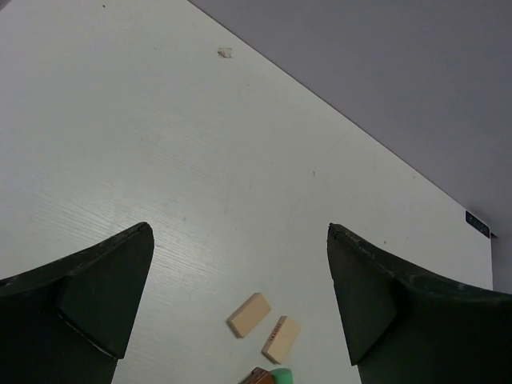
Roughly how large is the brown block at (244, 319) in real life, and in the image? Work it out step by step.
True size ≈ 6.2 cm
Edges: (233, 331), (264, 299)
Size in the image = sqrt((264 - 233)^2 + (331 - 299)^2) = 45 px
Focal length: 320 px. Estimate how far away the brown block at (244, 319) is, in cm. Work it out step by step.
Depth = focal length * true size / size in the image = 320 * 6.2 / 45 = 44.1 cm
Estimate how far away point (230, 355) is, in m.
0.42
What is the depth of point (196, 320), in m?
0.41
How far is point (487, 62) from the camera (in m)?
0.48
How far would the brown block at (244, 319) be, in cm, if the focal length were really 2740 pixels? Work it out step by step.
Depth = focal length * true size / size in the image = 2740 * 6.2 / 45 = 377.5 cm
